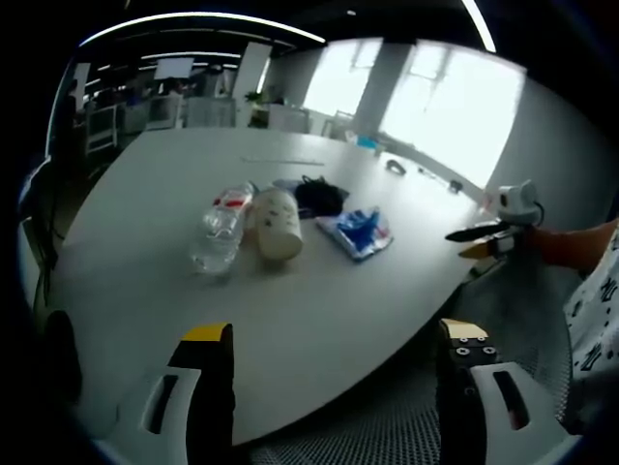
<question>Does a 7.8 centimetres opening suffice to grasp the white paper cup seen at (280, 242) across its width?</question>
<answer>Yep</answer>
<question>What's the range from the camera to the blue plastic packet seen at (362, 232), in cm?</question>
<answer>Roughly 35.5 centimetres</answer>
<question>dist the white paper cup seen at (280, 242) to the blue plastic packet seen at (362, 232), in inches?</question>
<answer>Roughly 6.4 inches</answer>
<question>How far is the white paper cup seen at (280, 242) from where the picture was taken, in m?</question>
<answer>Roughly 0.241 metres</answer>
